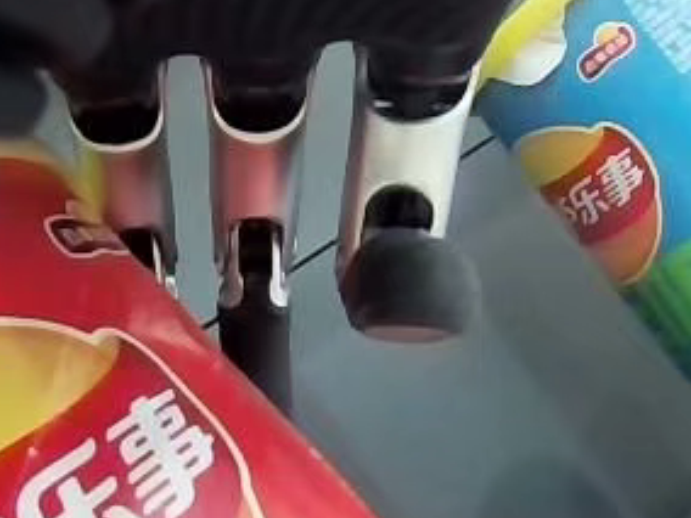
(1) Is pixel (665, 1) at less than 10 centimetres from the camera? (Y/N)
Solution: N.
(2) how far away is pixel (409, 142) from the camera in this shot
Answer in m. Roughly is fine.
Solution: 0.13 metres.
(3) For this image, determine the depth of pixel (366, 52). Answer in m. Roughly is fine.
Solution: 0.12 metres.
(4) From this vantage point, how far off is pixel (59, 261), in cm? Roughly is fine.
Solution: 10 centimetres.
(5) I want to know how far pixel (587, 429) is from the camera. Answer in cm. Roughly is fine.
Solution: 39 centimetres.
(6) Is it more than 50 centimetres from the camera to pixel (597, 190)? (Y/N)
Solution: N.
